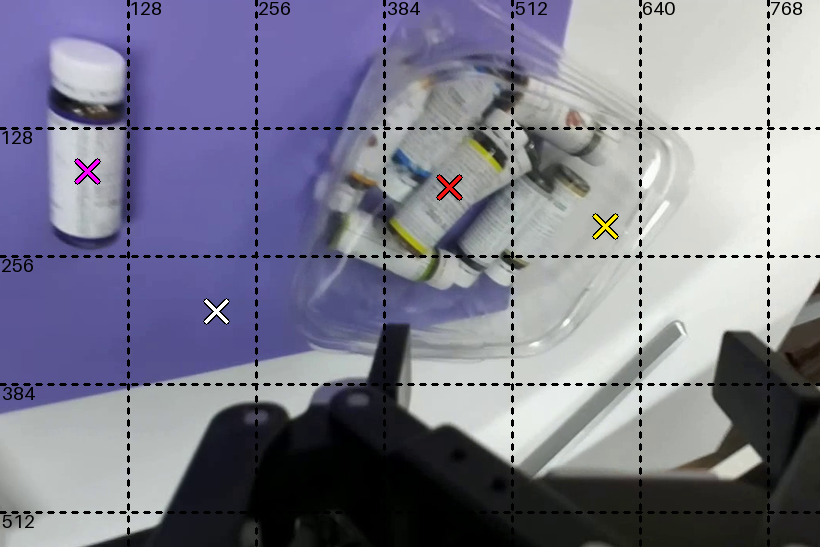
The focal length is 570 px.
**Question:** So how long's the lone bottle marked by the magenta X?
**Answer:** 7.8cm

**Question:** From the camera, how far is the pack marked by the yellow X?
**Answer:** 39.2cm

